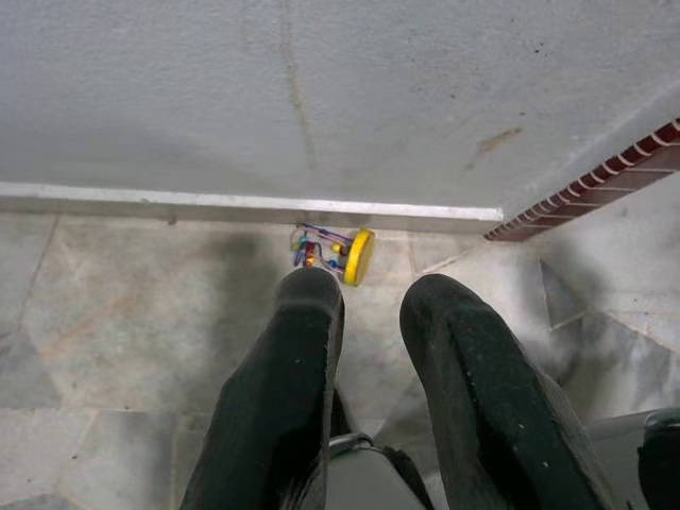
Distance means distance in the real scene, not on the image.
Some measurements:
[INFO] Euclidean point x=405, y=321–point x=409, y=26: 22.1 centimeters
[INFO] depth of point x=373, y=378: 65.5 centimeters
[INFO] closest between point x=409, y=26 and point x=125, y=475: point x=409, y=26
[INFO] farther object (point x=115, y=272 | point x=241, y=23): point x=115, y=272
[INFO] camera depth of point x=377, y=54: 28.8 centimeters
